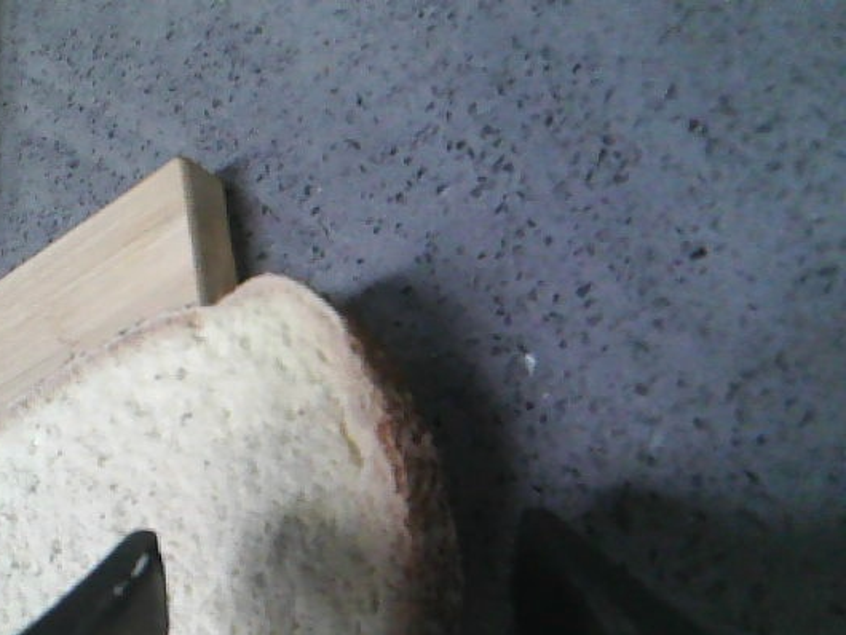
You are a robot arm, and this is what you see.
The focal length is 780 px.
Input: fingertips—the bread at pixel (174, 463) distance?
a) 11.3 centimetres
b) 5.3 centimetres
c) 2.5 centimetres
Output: b)
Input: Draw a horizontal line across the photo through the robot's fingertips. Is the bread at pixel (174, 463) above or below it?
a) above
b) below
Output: a)
